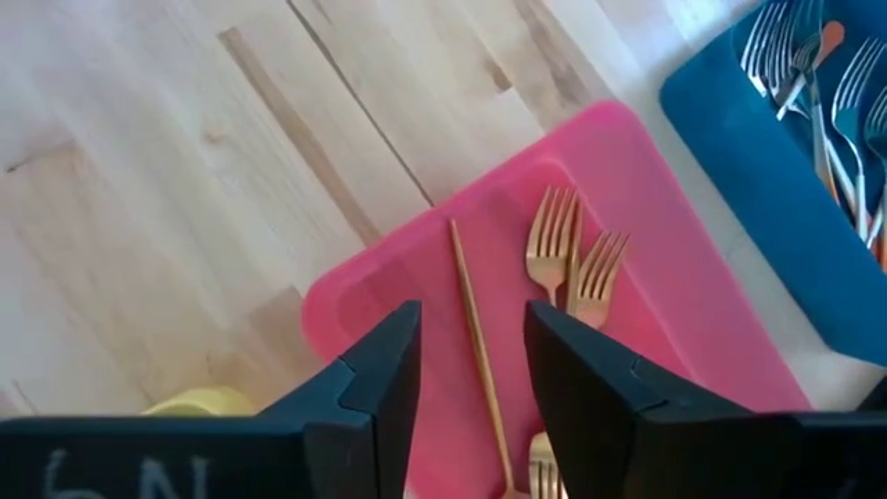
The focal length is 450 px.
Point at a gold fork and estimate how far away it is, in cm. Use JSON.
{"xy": [552, 222], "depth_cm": 27.5}
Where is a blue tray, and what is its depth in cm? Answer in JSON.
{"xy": [753, 153], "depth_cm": 26.5}
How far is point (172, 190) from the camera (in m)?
0.235
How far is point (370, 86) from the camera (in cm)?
26.2
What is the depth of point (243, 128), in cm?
24.5
